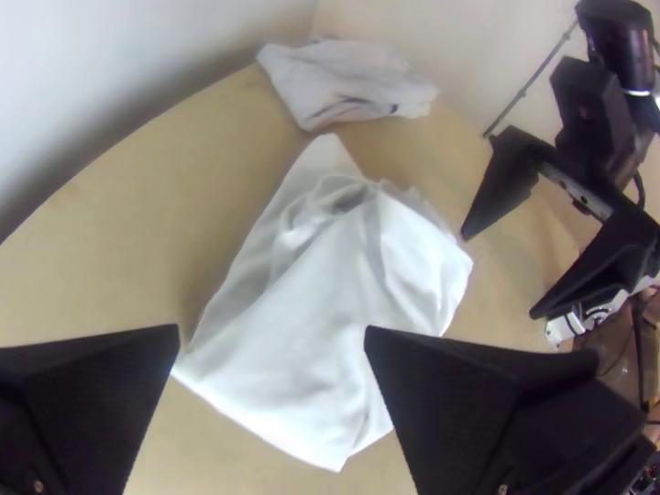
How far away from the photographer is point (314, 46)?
459mm

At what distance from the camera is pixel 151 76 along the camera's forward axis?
0.47m

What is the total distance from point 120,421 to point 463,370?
83 mm

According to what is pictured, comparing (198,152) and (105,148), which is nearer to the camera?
(198,152)

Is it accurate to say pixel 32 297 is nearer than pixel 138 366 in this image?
No

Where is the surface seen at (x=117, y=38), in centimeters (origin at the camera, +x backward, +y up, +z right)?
(-34.2, 35.0, -32.1)

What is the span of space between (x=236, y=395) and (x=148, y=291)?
0.440ft

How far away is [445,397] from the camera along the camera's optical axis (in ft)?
0.22

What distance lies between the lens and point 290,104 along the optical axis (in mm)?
408

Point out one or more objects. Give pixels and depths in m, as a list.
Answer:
- shirt (310, 339): 0.235 m

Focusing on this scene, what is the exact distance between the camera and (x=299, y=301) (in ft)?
0.80

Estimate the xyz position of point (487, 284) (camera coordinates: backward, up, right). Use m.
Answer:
(-0.412, -0.050, 0.228)

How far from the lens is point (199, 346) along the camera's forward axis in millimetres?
223

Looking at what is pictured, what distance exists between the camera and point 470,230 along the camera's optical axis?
0.684ft

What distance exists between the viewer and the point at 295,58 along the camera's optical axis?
429 millimetres

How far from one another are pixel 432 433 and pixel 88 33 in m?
0.57

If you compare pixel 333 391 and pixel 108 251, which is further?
pixel 108 251

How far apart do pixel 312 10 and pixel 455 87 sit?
0.51 meters
